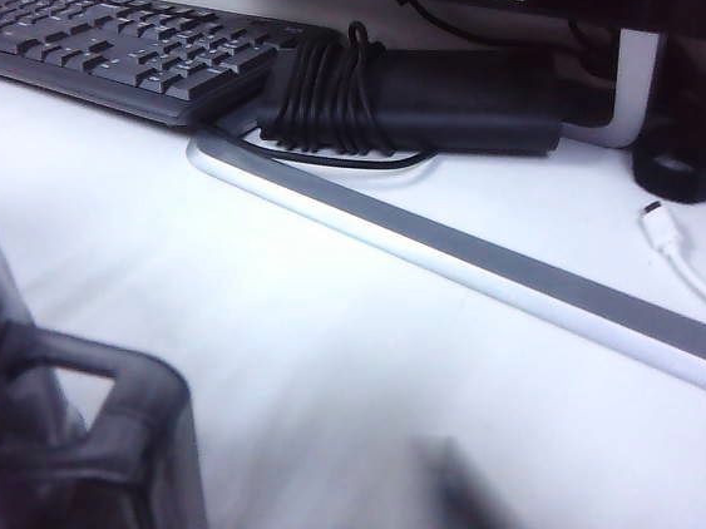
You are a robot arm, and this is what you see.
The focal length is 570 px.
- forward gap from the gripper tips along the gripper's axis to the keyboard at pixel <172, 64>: 0.258 metres
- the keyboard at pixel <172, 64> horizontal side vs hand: left
